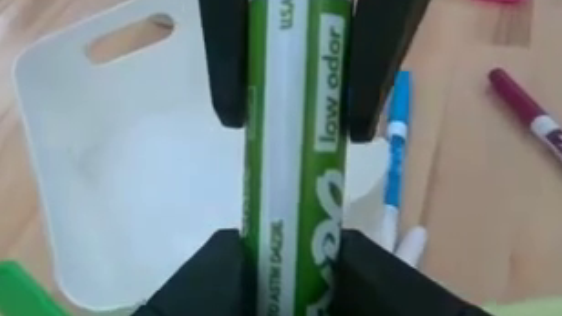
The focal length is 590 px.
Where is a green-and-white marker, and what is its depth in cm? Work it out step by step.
Position in the image: (292, 134)
Endpoints: (242, 178), (343, 181)
Size in pixels = √((343 - 242)² + (181 - 178)²) = 101 px
Physical size ≈ 1.6 cm
Depth = focal length · physical size / size in pixels = 590 · 1.6 / 101 = 9.3 cm
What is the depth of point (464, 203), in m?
0.305
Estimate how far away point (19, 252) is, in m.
0.345
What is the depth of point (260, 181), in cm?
9.4
